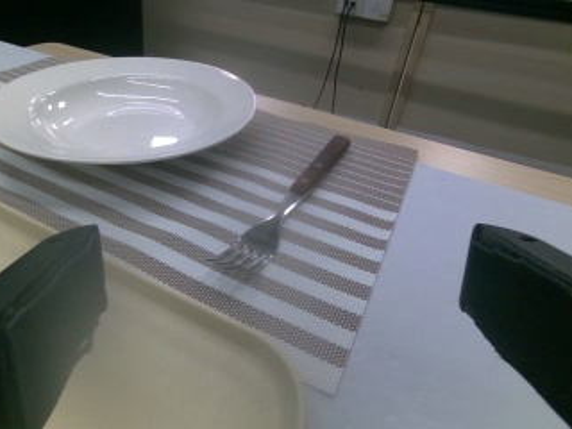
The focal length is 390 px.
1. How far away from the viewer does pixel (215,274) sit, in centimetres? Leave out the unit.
21.2
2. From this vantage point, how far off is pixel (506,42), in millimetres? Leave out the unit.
1215
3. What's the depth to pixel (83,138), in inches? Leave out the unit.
11.8
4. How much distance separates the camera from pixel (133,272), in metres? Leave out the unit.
0.191
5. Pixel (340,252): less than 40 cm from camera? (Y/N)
Y
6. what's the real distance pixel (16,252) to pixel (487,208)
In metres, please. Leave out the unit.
0.314
